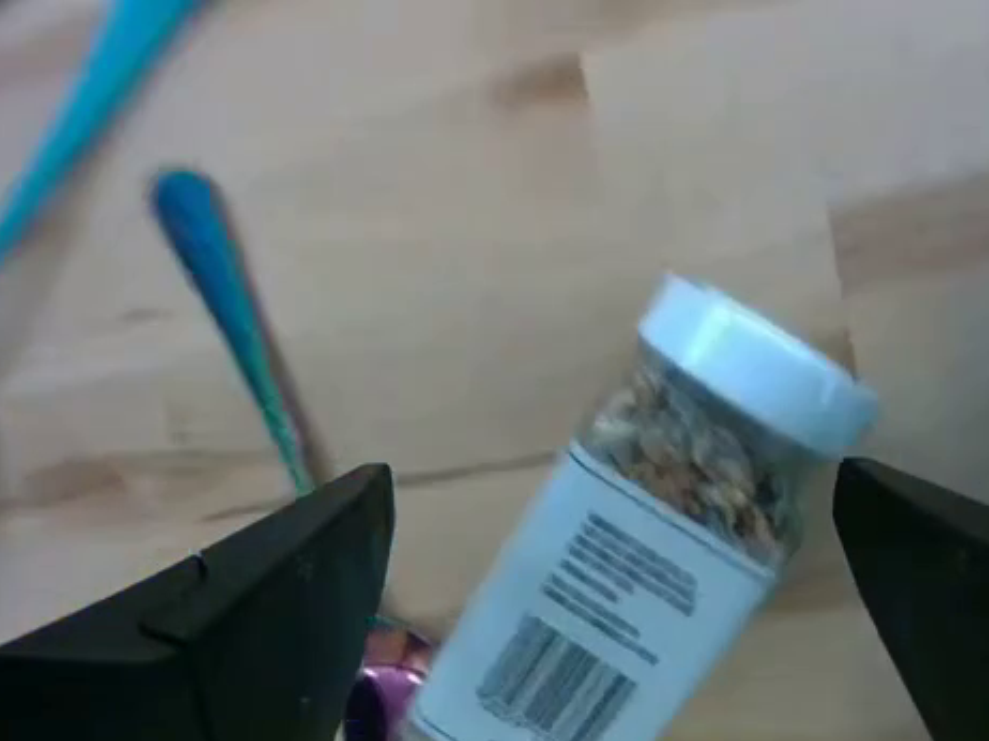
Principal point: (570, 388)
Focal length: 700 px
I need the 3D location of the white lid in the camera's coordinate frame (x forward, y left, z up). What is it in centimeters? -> (11.0, -2.7, 0.4)
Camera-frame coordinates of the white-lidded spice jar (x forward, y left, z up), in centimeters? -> (11.7, -1.5, -2.6)
